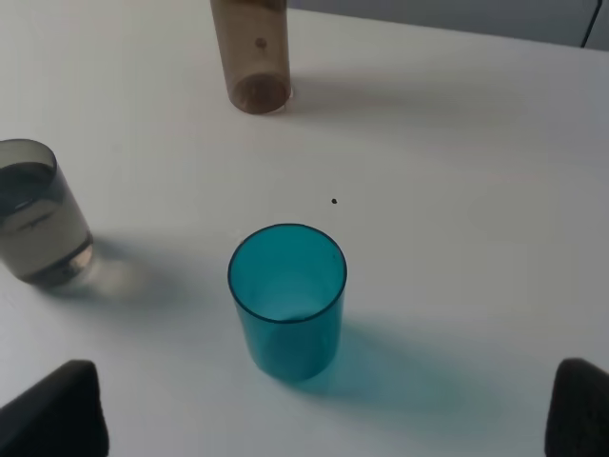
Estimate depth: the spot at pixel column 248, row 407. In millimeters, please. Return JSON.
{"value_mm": 386}
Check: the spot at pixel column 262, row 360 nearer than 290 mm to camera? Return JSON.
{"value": false}
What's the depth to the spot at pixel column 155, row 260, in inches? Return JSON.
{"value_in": 18.0}
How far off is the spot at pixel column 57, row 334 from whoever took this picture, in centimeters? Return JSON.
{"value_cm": 41.7}
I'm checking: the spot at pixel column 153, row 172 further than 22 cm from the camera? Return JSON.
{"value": true}
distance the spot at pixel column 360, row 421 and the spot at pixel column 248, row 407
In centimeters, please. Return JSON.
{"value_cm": 7.4}
